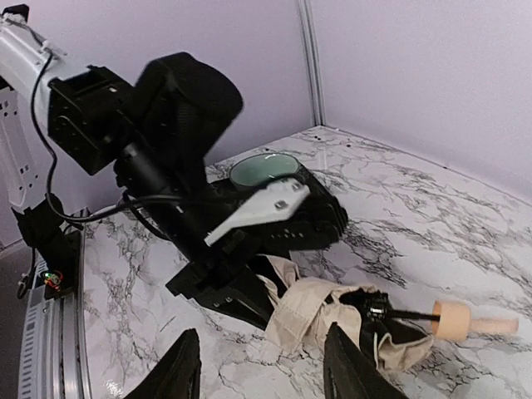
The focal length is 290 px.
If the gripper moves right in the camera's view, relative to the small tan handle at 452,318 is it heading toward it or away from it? toward it
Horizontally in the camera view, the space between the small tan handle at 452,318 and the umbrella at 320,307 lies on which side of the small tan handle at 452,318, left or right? left
